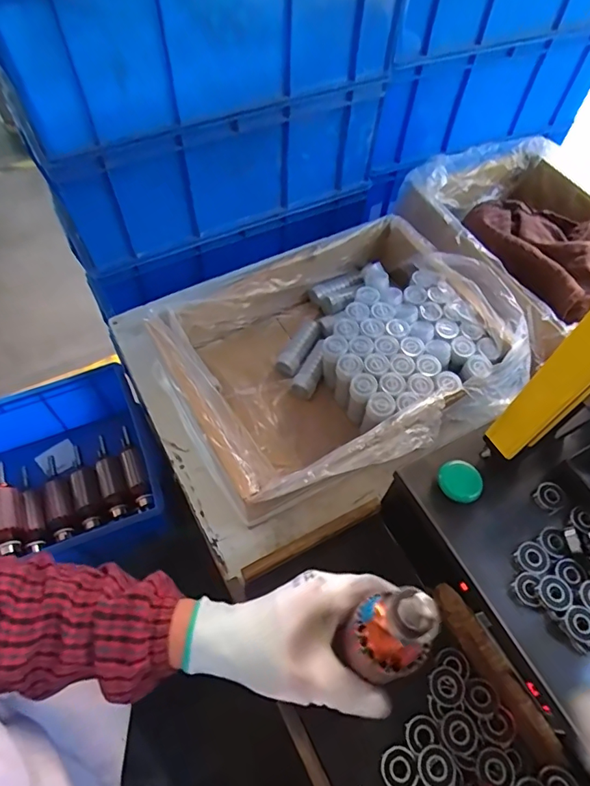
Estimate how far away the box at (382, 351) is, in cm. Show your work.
Edges: (185, 427), (516, 300)
Physical size: about 43.5 cm
Apparent size = sqrt((516 - 185)^2 + (427 - 300)^2) = 355 px
Focal length: about 470 px
Distance from the camera = focal length * physical size / apparent size = 470 * 43.5 / 355 = 57.6 cm
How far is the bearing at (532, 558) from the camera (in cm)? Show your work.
Edges: (518, 547), (547, 572)
Physical size: about 3.2 cm
Apparent size = sqrt((547 - 518)^2 + (572 - 547)^2) = 38 px
Distance from the camera = focal length * physical size / apparent size = 470 * 3.2 / 38 = 39.6 cm
